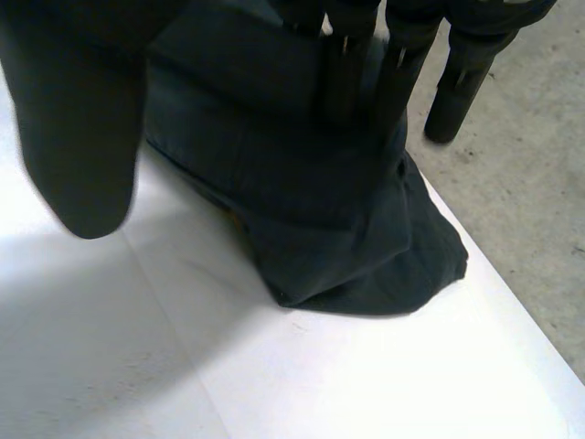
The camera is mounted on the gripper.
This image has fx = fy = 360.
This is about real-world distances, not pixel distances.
How far from the spot at pixel [555, 130] is the spot at pixel [504, 234]? 16.4 centimeters
Looking at this photo, what's the depth of the spot at pixel [569, 248]? 51.1 centimeters
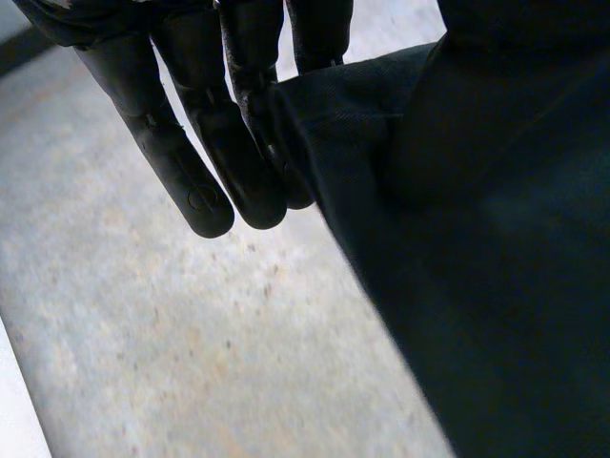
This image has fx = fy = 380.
Looking at this photo, what's the depth of the spot at pixel [424, 38]? 84.7 centimeters
